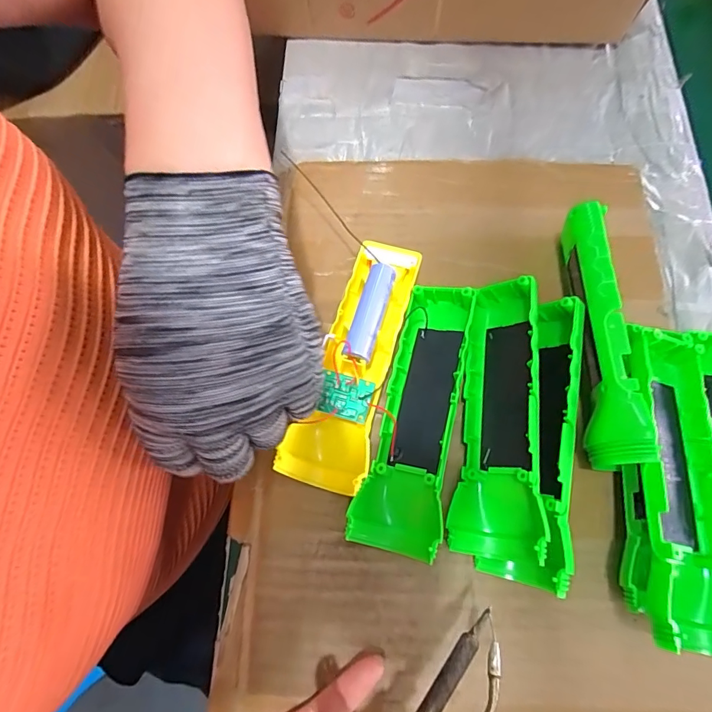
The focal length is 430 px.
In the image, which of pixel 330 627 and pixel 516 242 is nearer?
pixel 330 627

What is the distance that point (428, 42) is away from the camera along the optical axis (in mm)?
375

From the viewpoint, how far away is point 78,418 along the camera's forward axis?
196mm

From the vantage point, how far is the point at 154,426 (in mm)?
173

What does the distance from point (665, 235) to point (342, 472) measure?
0.285m

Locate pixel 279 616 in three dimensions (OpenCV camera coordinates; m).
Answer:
(-0.043, 0.146, 0.238)

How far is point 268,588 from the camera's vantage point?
243 millimetres

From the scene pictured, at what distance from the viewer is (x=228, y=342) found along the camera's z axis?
0.558 feet

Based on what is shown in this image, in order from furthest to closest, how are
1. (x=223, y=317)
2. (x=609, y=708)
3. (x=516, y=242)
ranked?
(x=516, y=242)
(x=609, y=708)
(x=223, y=317)

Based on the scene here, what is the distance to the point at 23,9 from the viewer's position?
0.209 m

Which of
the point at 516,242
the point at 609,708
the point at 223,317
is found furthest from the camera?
the point at 516,242

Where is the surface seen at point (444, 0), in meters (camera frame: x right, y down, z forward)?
(0.070, -0.283, 0.338)

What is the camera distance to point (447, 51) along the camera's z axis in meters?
0.371

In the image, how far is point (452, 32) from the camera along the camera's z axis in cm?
36.5

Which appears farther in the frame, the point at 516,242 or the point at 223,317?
the point at 516,242

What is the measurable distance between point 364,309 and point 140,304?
133mm

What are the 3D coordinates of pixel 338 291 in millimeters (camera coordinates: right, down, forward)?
(-12, -46, 302)

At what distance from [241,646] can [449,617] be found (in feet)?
0.380

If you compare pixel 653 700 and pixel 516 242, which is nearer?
pixel 653 700

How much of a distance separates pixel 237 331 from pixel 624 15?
1.308 ft

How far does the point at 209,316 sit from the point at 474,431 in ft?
0.543

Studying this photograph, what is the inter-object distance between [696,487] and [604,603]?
0.266ft

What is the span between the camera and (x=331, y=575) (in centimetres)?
24.4
